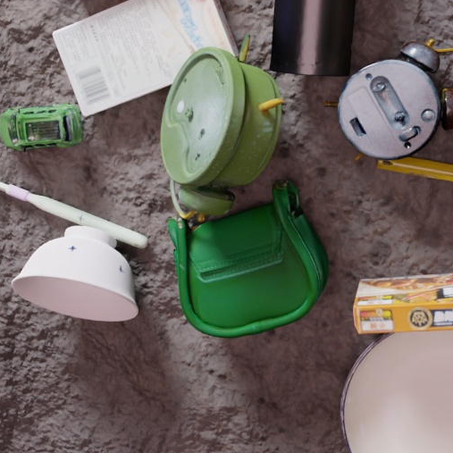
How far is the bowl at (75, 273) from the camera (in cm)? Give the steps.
Edges: (12, 281), (133, 281)
Real size: about 11.3 cm
Size in pixels = 133 - 12 = 121 px
Focal length: about 820 px
Depth = focal length * real size / size in pixels = 820 * 11.3 / 121 = 76.6 cm
